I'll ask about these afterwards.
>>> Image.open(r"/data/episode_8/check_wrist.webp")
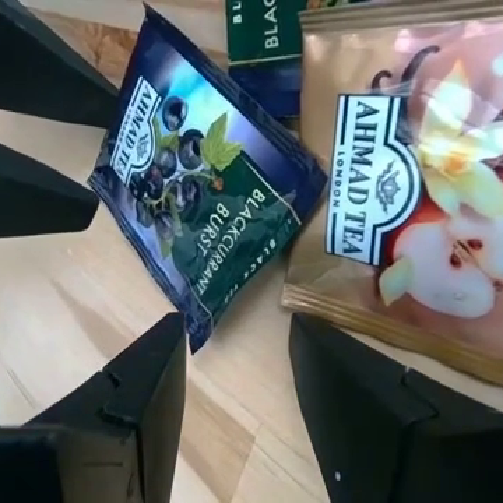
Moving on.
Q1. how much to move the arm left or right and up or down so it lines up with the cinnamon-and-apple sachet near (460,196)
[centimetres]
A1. right: 3.2 cm; up: 3.8 cm

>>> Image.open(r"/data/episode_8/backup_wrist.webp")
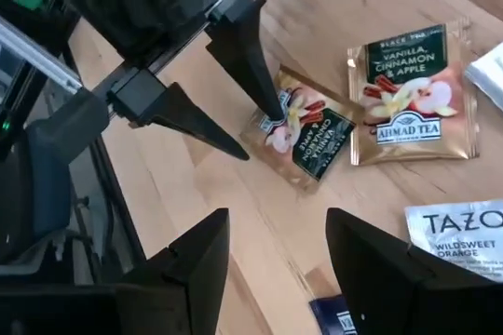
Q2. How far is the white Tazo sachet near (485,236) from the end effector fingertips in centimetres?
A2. roughly 10.6 cm

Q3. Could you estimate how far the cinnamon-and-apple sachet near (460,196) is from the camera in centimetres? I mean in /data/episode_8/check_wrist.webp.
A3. roughly 7.4 cm

